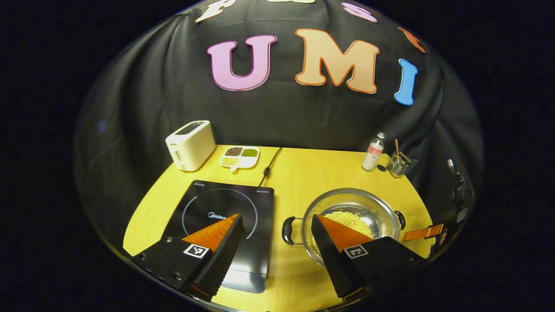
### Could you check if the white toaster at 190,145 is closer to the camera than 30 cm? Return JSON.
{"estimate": false}

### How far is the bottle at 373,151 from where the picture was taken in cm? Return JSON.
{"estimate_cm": 44.8}

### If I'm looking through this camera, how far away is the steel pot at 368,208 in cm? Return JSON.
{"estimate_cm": 30.4}

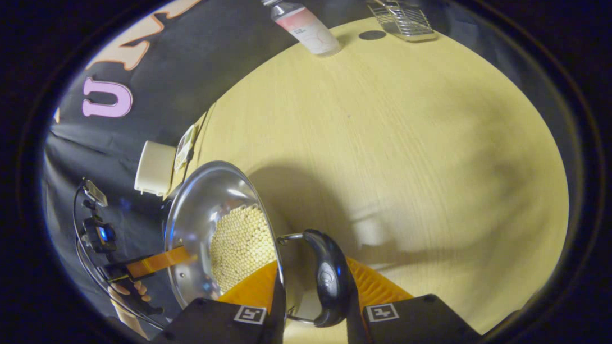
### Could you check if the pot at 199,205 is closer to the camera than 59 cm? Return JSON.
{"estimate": true}

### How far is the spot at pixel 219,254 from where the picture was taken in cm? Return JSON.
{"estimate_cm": 23.2}

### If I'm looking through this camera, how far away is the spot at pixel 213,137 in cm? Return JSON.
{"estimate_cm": 42.7}

